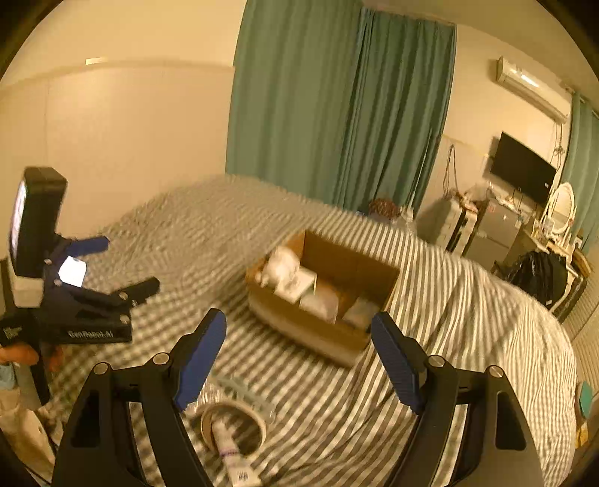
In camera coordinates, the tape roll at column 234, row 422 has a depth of 0.249 meters.
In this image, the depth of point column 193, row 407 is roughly 0.244 meters.
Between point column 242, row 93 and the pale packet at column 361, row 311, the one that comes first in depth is the pale packet at column 361, row 311.
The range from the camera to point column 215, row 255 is 0.544 meters.
